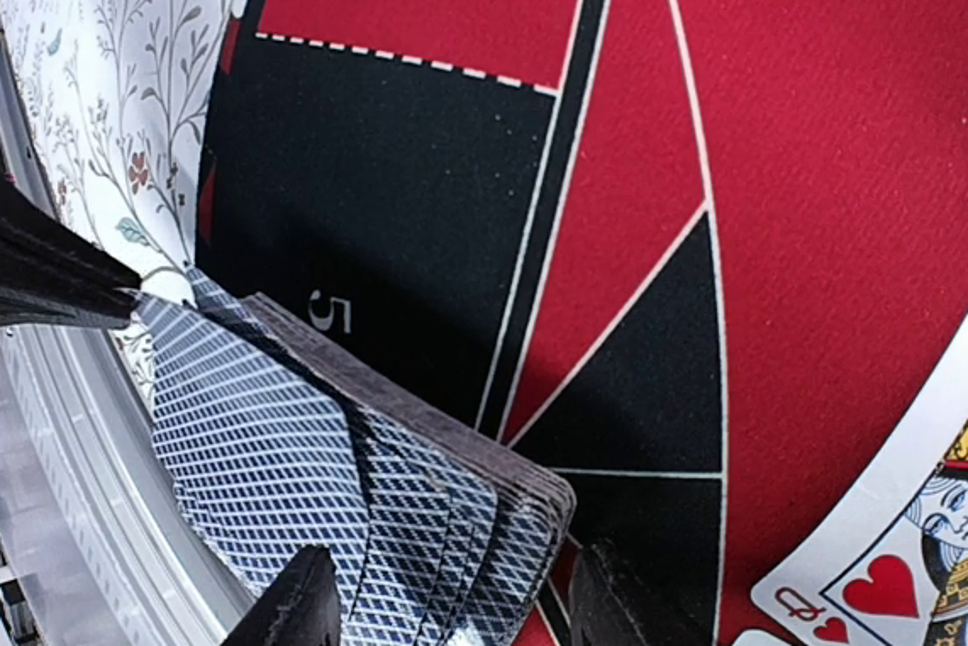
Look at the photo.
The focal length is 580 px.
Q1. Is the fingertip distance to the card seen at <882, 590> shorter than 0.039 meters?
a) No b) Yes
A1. a

